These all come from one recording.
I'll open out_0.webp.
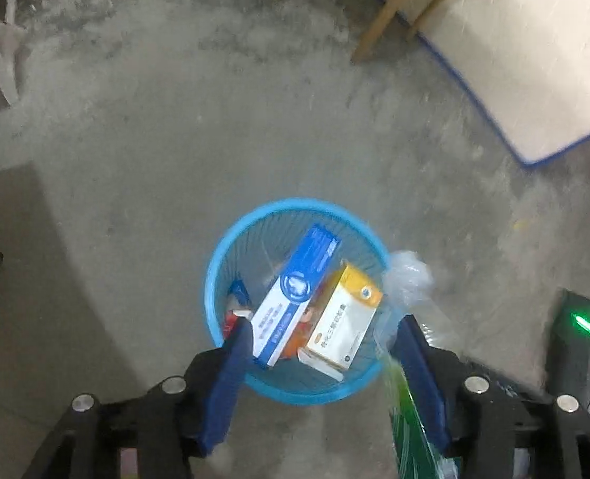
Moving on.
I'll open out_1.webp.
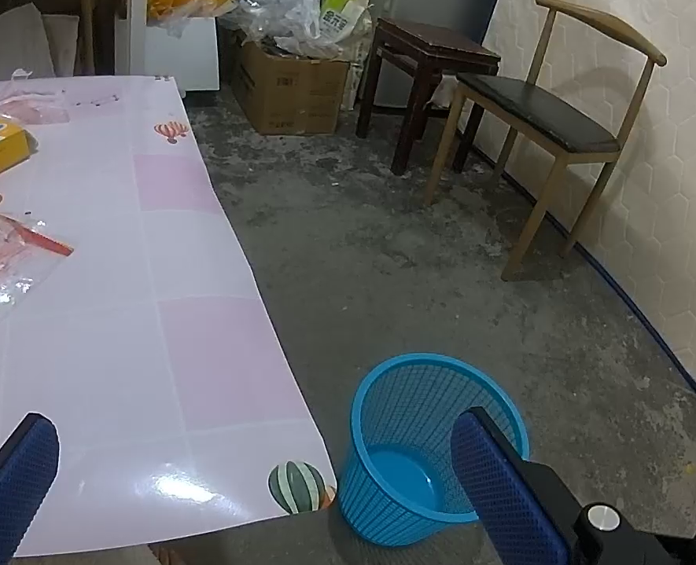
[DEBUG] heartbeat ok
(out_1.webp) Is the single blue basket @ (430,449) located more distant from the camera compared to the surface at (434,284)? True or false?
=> False
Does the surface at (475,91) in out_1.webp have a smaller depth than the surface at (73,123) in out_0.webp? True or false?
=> False
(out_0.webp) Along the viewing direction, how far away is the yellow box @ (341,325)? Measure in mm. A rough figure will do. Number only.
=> 381
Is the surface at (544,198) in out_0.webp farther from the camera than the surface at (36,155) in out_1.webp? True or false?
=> True
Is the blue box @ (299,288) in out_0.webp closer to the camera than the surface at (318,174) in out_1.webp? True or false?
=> True
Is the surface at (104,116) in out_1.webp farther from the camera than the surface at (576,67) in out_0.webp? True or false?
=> False
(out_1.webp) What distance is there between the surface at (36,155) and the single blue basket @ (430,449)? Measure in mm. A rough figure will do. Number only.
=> 684
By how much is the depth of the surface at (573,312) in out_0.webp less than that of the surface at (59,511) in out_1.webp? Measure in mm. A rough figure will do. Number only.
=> 30
